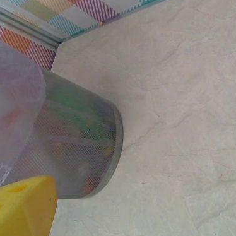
Which side would I find the bin near 68,144 on relative to my fingers, left or right? left
tcp to the bin near 68,144 along the approach axis, how far
No need to be exact. 0.24 m
